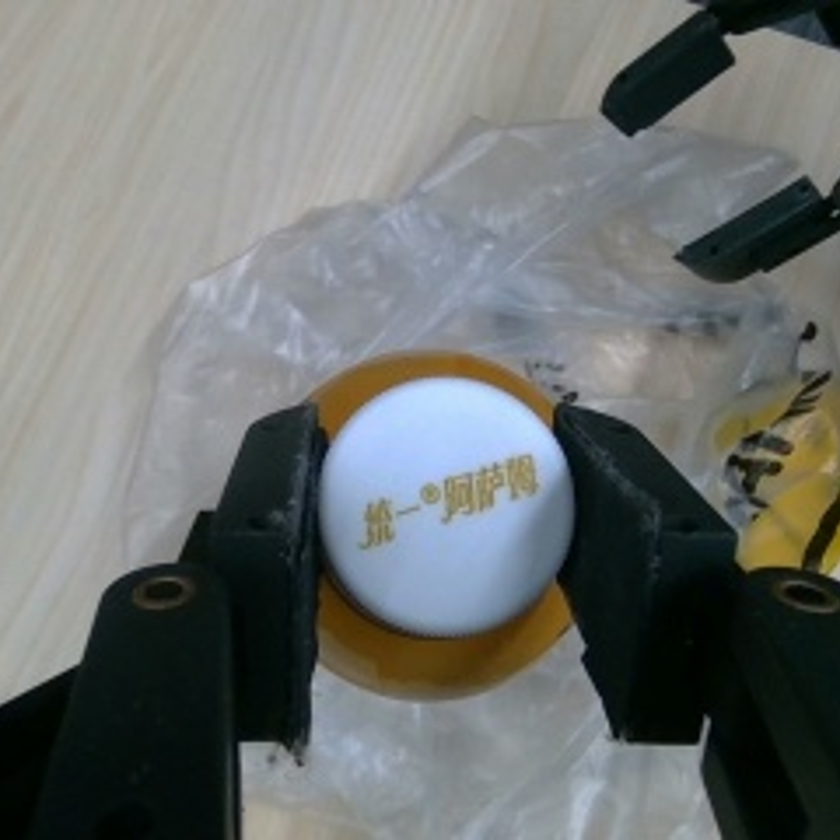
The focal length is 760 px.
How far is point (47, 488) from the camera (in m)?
0.35
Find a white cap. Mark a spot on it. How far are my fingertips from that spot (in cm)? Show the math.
Where the fingertips would meet: pixel (435, 470), depth: about 11.4 cm
White cap: pixel (446, 481), depth: about 9.1 cm
Ahead = object depth - fingertip depth = 9.1 - 11.4 = -2.3 cm
Right of the fingertips: about -0.1 cm
Down from the fingertips: about 0.0 cm
Distance = sqrt(ahead^2 + right^2 + down^2) = sqrt((-2.3)^2 + (-0.1)^2 + 0.0^2) = 2.3 cm
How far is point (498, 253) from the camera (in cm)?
30.0
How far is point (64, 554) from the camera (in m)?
0.34
